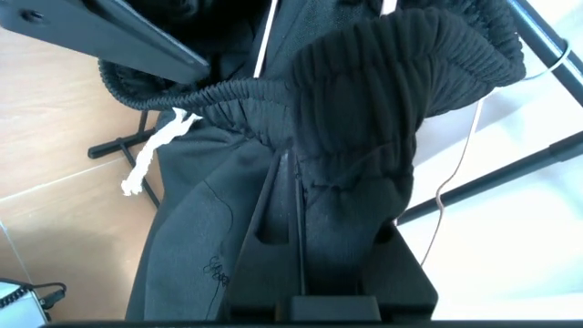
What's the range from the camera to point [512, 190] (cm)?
62 centimeters.
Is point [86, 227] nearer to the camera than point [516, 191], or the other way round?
Point [516, 191].
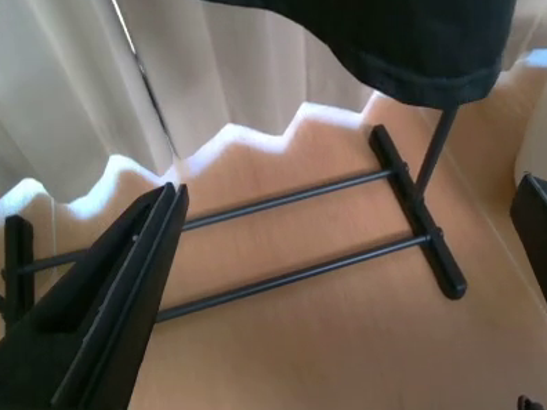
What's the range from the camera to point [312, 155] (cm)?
100 centimeters.
